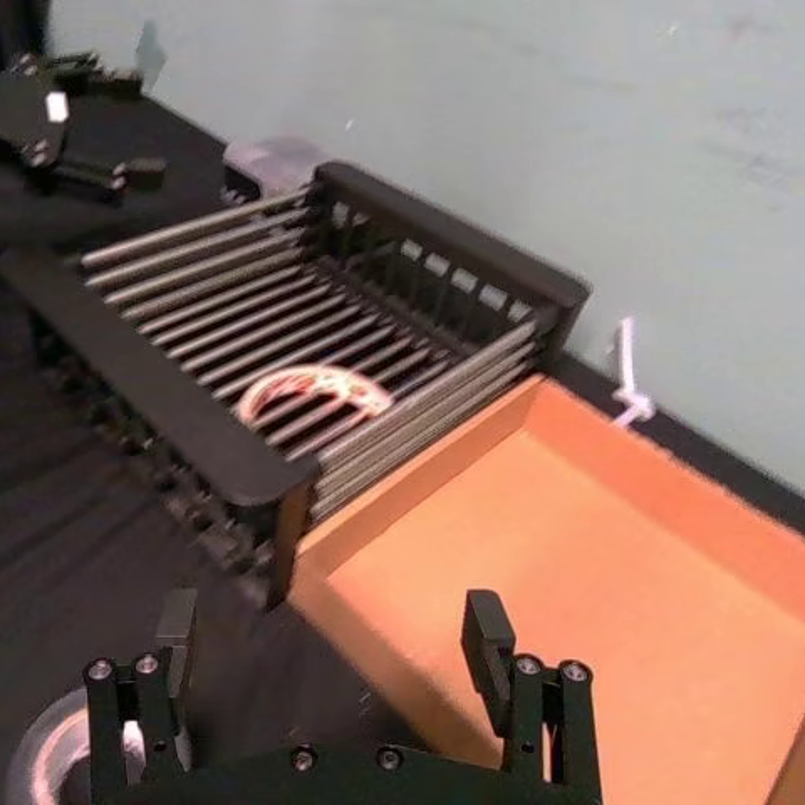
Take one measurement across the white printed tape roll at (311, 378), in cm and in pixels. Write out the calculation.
True span ≈ 8.2 cm
Edge pixels: (244, 395), (381, 388)
Span in pixels = √((381 − 244)² + (395 − 388)²) = 137 px
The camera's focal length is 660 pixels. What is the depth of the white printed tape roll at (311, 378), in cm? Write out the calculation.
Depth = focal length × true span ÷ span in pixels = 660 × 8.2 ÷ 137 = 39.5 cm
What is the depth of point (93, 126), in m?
0.723
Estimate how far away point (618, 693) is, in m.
0.288
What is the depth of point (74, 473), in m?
0.354
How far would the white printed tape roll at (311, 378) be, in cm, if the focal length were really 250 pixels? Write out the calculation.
Depth = focal length × true span ÷ span in pixels = 250 × 8.2 ÷ 137 = 15.0 cm
